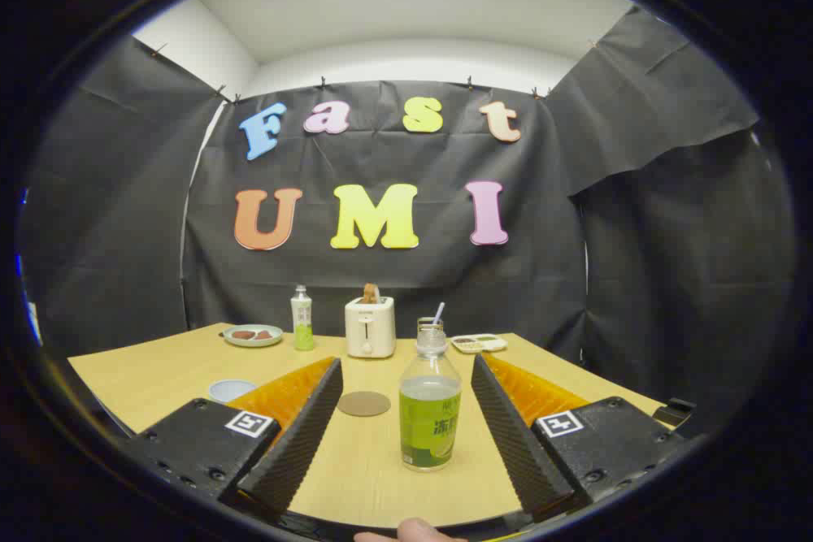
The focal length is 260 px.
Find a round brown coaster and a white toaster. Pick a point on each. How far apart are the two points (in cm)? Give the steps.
Round brown coaster: pixel (363, 403), depth ≈ 38.3 cm
White toaster: pixel (370, 327), depth ≈ 65.9 cm
Offset in the image plane ≈ 8.5 cm
Depth offset = 65.9 − 38.3 = 27.6 cm
Total distance = √(offset in the image plane² + depth offset²) = √(8.5² + 27.6²) = 28.9 cm
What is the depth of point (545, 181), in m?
0.946
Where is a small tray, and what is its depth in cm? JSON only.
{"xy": [479, 342], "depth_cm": 73.7}
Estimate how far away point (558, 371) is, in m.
0.475
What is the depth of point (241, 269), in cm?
91.1
